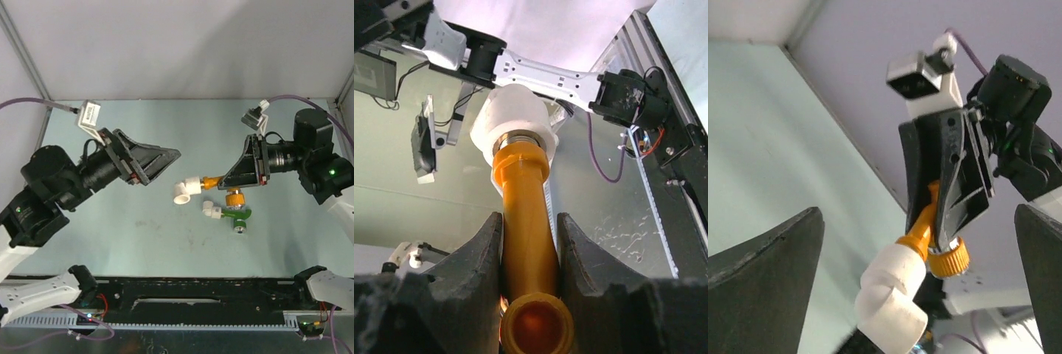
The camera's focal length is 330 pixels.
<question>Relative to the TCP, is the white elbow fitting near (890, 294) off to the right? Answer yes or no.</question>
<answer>No.</answer>
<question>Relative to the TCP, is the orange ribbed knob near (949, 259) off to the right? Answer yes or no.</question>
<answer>Yes.</answer>
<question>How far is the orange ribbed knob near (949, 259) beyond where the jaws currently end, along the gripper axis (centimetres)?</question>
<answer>Roughly 4.4 cm ahead of the tips.</answer>
